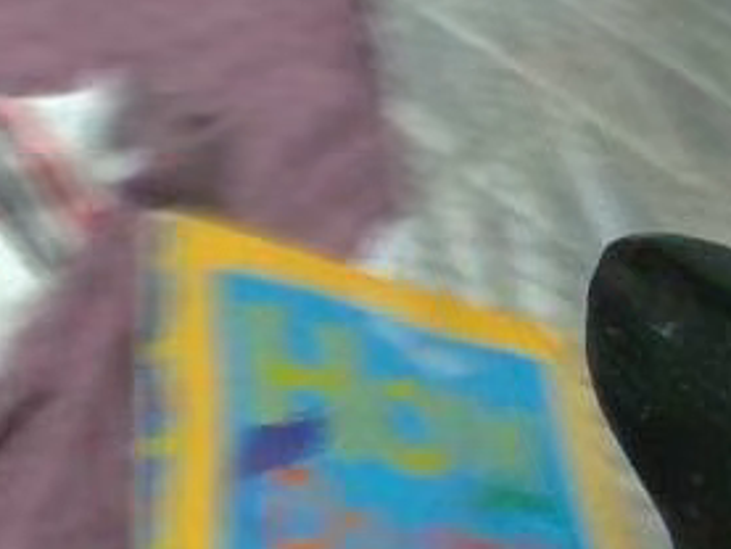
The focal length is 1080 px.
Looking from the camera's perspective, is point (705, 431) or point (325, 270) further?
point (325, 270)

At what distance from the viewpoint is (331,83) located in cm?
45.2

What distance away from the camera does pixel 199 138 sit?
0.332 meters

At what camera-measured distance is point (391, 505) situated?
32.1 centimetres

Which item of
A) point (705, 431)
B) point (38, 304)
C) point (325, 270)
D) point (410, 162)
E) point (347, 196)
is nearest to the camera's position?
point (705, 431)

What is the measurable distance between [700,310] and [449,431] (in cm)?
26.7

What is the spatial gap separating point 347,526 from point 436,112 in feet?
0.879

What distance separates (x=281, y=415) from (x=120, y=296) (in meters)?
0.058

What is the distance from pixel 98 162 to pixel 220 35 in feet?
0.468

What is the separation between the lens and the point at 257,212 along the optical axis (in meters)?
0.397

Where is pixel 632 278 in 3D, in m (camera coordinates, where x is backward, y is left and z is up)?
(-0.100, -0.023, 0.000)

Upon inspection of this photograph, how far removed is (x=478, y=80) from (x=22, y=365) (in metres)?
0.333

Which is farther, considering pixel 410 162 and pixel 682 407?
pixel 410 162

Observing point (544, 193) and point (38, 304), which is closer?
point (38, 304)

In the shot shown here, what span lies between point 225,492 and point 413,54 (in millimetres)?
322

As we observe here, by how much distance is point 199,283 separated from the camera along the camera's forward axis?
322mm

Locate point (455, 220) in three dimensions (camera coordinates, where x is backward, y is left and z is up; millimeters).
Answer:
(-475, -38, 24)

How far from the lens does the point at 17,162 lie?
0.325m

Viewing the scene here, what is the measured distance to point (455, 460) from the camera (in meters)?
0.347

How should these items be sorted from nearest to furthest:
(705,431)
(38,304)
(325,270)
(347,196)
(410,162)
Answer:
(705,431) < (38,304) < (325,270) < (347,196) < (410,162)

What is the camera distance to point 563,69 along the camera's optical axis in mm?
596

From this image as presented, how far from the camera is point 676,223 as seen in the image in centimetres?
53.0

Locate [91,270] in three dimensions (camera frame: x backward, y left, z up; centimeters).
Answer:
(-31.6, 8.2, 0.1)
